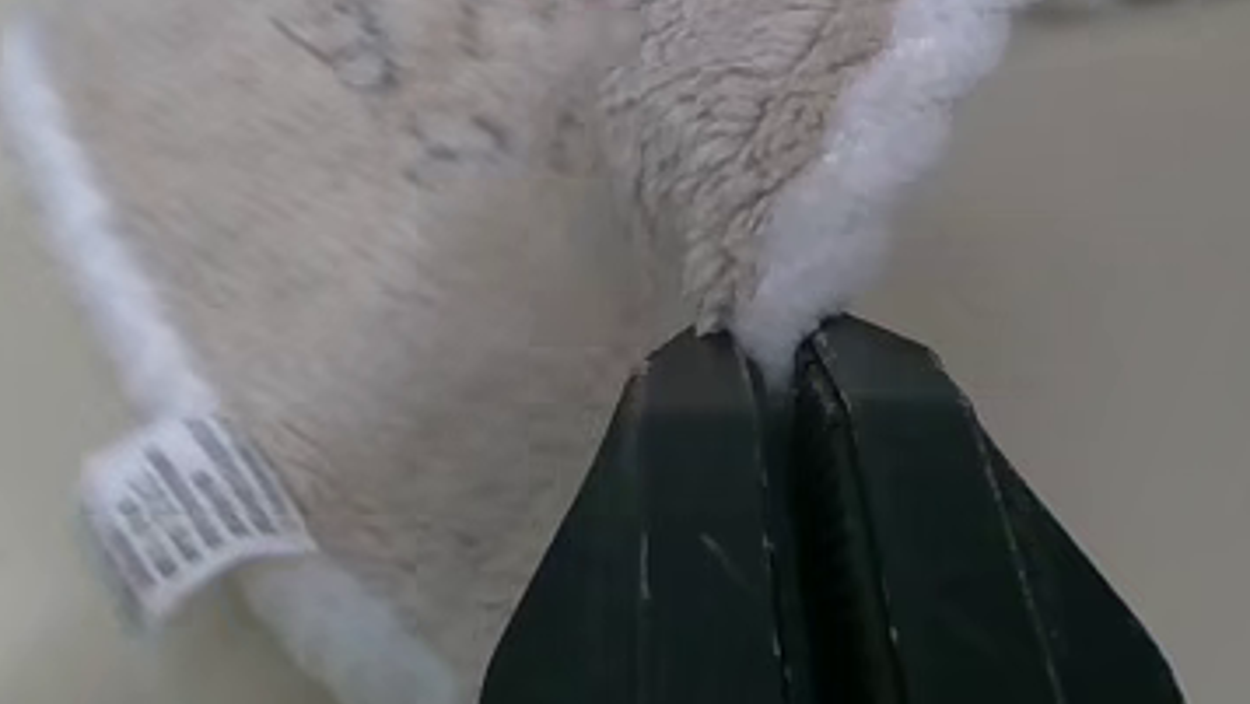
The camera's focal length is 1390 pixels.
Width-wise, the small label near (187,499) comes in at 19 millimeters.
